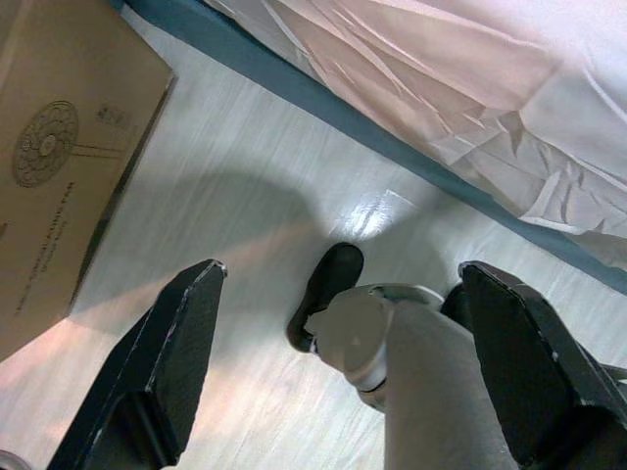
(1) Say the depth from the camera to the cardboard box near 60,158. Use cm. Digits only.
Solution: 38.4
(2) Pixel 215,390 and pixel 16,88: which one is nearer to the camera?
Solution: pixel 16,88
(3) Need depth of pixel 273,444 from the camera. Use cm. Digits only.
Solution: 69.1
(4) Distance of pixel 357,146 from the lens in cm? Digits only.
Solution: 62.6
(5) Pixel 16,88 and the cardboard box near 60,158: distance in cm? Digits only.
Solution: 10.8
